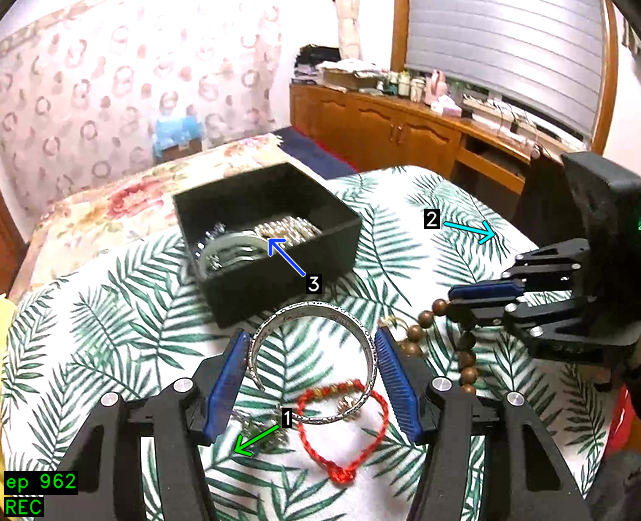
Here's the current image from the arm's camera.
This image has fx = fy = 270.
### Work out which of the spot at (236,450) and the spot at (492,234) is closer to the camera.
the spot at (236,450)

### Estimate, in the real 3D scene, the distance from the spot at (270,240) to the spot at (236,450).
17.7 centimeters

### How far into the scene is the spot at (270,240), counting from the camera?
24.1 centimeters

